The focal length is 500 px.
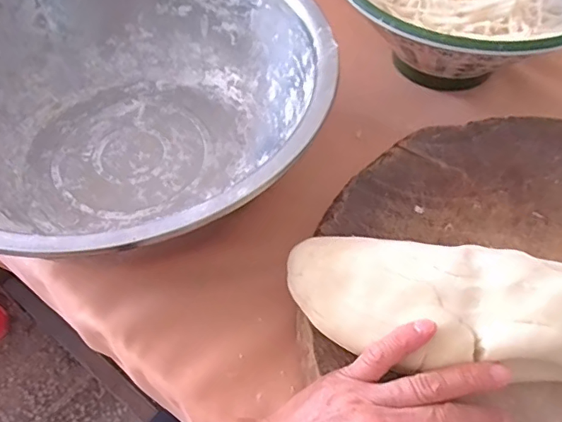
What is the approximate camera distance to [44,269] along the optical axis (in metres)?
0.389

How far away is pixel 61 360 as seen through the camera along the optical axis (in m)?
1.056

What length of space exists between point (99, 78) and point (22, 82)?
7.5cm

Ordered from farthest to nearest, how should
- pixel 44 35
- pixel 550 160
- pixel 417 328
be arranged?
pixel 44 35
pixel 550 160
pixel 417 328

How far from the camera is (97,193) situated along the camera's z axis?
0.434 metres

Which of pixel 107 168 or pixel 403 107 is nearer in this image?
pixel 107 168

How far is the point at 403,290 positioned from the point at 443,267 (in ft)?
0.089

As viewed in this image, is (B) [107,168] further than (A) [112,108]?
No

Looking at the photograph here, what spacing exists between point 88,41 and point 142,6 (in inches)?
2.61

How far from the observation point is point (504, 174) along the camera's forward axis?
0.407 meters

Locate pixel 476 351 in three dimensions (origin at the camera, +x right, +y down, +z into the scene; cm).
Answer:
(10.6, 7.8, 28.1)

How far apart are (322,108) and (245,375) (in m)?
0.189

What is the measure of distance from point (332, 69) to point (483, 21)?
15.2 cm

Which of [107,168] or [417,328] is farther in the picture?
[107,168]

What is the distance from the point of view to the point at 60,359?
105.9cm

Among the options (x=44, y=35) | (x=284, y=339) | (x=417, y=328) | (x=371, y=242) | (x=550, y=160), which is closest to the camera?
(x=417, y=328)

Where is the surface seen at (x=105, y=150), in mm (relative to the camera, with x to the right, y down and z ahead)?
(-166, -57, 469)

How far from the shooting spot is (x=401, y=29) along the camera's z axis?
1.391 feet

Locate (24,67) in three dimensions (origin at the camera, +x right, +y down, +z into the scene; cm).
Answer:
(-25.5, -14.2, 49.2)

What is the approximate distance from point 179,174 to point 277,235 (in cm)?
11.4

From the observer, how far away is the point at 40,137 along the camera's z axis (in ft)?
1.568

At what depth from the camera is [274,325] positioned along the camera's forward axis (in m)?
0.361

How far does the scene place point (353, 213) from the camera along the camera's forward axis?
37.8 cm
